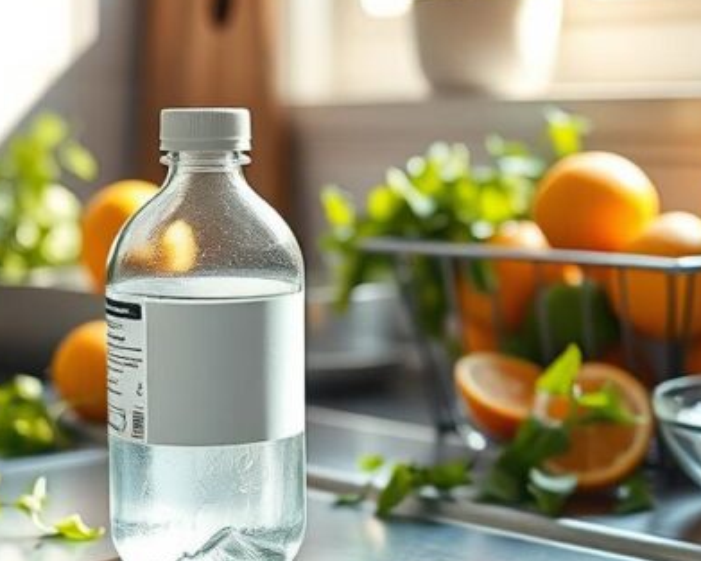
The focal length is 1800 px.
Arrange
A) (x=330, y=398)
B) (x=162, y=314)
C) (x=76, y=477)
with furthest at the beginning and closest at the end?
(x=330, y=398), (x=76, y=477), (x=162, y=314)

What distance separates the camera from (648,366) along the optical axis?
3.79 feet

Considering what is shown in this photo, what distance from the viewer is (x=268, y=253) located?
855 mm

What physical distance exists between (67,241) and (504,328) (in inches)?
19.9

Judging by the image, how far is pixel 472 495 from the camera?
102 centimetres

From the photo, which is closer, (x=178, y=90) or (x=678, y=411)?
(x=678, y=411)

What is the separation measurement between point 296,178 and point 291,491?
0.94 m

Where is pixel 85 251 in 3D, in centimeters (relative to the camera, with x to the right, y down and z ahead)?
(-20, -2, 140)

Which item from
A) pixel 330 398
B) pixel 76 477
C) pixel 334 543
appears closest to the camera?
pixel 334 543

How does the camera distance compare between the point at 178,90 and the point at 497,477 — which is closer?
the point at 497,477

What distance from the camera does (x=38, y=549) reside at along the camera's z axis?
938 mm

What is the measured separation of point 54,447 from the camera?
1207 millimetres

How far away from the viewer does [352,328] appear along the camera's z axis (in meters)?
1.47

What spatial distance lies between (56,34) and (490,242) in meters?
0.77

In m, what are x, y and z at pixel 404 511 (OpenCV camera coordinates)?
(0.03, 0.13, 1.02)

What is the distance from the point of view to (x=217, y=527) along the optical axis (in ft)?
2.79

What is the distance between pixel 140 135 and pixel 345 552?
3.41ft

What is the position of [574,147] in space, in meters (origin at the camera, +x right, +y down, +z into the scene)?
(0.17, -0.10, 1.38)

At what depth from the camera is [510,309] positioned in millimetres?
1195

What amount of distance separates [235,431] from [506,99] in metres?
0.78

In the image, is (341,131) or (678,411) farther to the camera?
(341,131)

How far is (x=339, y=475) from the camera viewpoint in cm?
109

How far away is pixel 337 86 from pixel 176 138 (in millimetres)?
1061
